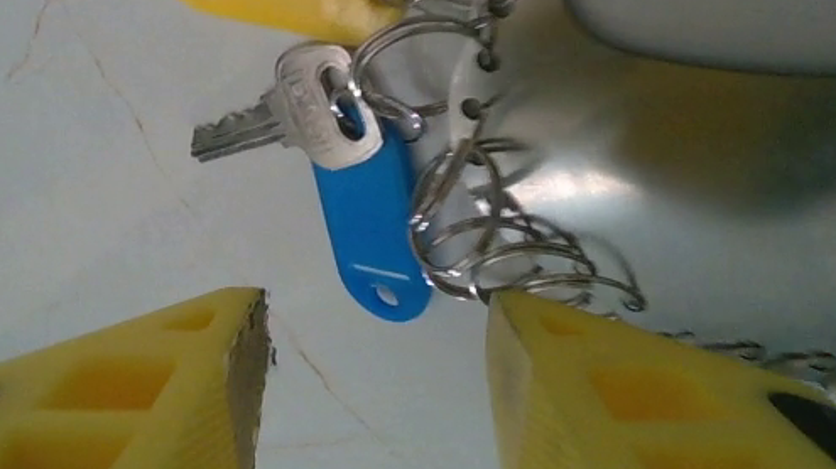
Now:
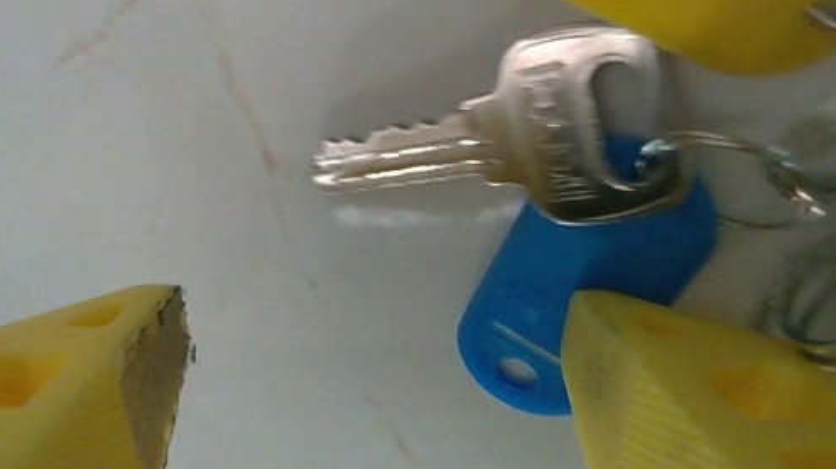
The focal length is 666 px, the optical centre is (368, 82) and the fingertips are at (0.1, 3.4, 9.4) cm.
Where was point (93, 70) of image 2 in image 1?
[28, 80]
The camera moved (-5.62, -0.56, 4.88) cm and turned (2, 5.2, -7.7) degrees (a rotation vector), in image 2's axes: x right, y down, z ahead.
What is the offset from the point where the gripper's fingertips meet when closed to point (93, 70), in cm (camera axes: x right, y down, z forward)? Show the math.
Match in image 1: (28, 80)
Lens distortion: small
With the camera's turn undone = (28, 80) rotated by (-2, -5.2, 7.7) degrees = (-50, 52)
Parallax in x = -50 - 93 = -143 px
Pixels from centre = -50 - 368 = -418 px
Depth = (focal length * move right - pixels from centre * move ahead) / parallax = (666 * (-5.62) - (-418) * 4.88) / (-143) = (-3742.92 - (-2039.84)) / (-143) = -1703.08 / (-143) = 11.9 cm
Right of the camera = (x - centre x) * depth / focal length = (93 - 368) * 11.9 / 666 = -4.9 cm
Down from the camera = (y - centre y) * depth / focal length = (70 - 82) * 11.9 / 666 = -0.2 cm
From the fingertips = (right, down, depth) - fingertips = (-4.9, -0.2, 11.9) - (0.1, 3.4, 9.4) = (-5.0, -3.6, 2.5) cm
If I closed now, would that point be between the fingertips? no
